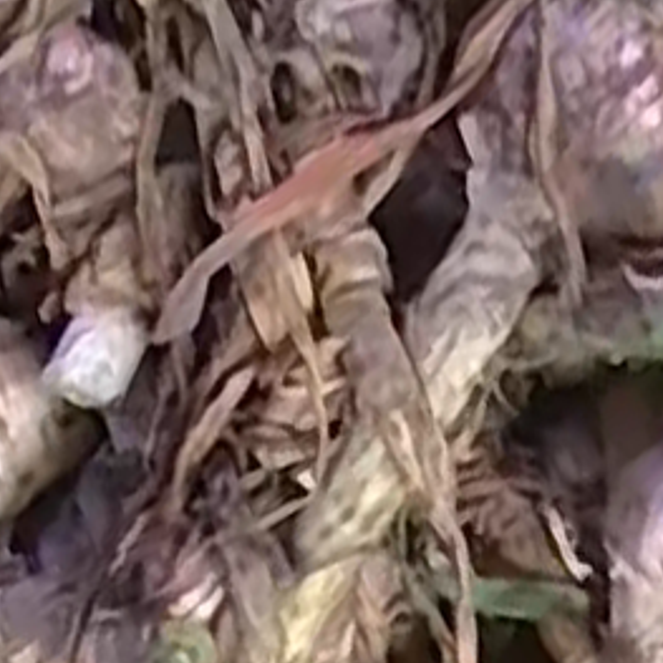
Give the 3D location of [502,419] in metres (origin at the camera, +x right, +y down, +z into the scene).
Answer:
(0.044, 0.023, 0.434)

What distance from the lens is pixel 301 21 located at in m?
0.373

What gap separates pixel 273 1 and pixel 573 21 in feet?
0.229

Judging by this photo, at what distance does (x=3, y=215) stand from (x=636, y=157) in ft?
0.505

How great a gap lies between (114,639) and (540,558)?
13.7 centimetres

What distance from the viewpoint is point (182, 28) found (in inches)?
15.40

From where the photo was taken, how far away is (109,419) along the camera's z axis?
0.397 m

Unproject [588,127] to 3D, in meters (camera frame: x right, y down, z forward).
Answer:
(0.052, -0.041, 0.342)

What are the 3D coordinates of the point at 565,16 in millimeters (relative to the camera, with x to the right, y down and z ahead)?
(47, -63, 344)

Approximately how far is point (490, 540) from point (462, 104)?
0.127 m

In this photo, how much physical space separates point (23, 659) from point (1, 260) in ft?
0.327

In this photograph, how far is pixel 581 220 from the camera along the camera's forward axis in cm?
34.8

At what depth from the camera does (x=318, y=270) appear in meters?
0.361

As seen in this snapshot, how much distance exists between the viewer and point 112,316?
0.388m

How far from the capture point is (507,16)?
350mm

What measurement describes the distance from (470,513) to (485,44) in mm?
129

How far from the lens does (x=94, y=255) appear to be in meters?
0.396

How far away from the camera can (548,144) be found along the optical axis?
34.5 centimetres
